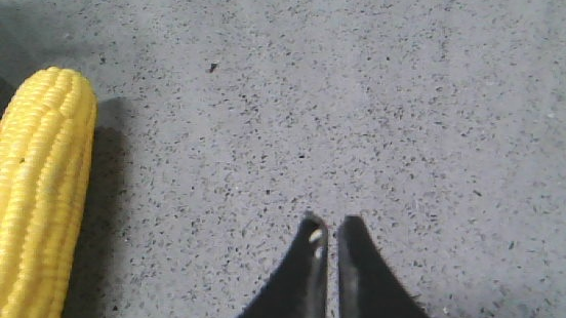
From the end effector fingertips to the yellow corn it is 191 millimetres.
